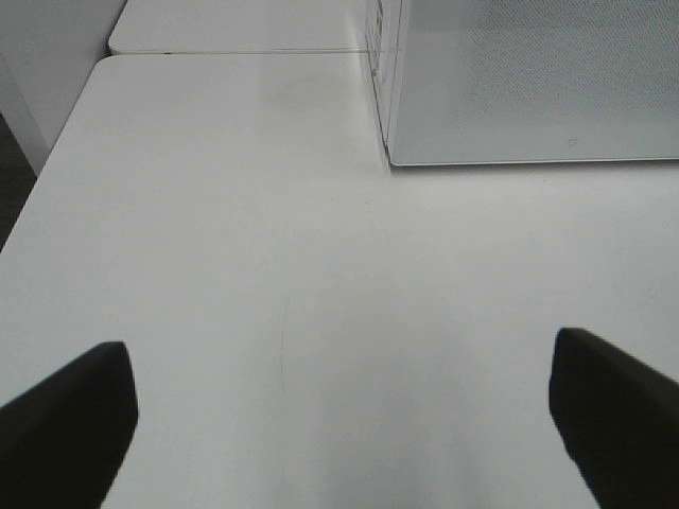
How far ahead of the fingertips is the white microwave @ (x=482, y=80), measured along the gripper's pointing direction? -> I'd say 14.3 inches.
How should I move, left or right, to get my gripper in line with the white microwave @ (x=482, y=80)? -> Confirmed: right.
